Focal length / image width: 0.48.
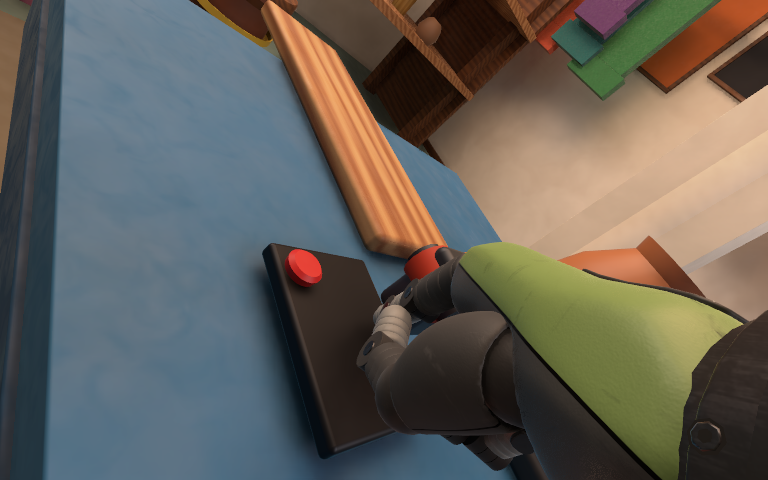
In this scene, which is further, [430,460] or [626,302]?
[430,460]

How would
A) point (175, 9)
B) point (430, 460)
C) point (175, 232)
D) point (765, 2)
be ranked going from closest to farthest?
1. point (175, 232)
2. point (430, 460)
3. point (175, 9)
4. point (765, 2)

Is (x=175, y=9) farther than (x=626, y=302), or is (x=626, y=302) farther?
(x=175, y=9)

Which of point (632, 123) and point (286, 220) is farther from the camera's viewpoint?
point (632, 123)

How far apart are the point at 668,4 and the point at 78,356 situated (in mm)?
3744

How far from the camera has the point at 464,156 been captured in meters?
4.207

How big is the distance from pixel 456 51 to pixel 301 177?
3732 mm

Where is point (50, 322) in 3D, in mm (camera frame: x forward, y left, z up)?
(164, 145, -36)

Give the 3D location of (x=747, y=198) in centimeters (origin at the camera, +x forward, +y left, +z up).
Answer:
(121.7, -116.7, 13.3)

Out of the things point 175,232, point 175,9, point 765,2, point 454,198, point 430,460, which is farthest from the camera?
point 765,2

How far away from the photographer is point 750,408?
41mm

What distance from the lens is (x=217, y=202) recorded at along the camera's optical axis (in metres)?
0.283

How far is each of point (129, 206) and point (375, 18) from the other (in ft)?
16.216

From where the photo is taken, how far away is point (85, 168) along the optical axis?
221 millimetres

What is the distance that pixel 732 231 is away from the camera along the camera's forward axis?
122.6cm

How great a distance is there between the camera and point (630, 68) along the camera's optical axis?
9.144 ft

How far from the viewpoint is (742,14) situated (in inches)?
113.44

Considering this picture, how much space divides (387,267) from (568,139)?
3.704 metres

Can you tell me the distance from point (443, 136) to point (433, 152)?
0.220 m

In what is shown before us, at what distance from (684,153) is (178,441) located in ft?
5.542

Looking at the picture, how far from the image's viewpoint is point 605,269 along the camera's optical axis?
44.8 centimetres

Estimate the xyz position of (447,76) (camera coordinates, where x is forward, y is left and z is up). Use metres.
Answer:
(3.093, -0.518, 1.334)

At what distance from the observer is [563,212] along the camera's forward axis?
3463 millimetres
